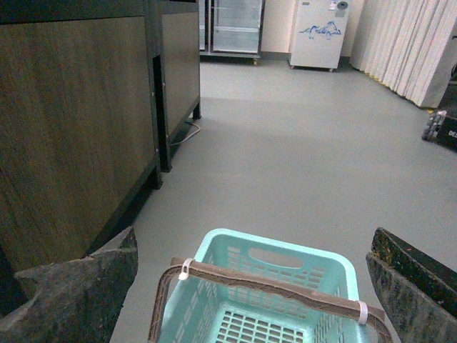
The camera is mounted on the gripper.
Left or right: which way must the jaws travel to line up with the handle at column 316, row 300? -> right
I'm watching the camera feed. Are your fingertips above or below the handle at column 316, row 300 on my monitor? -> above
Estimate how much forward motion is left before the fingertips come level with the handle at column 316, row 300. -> 0.130 meters
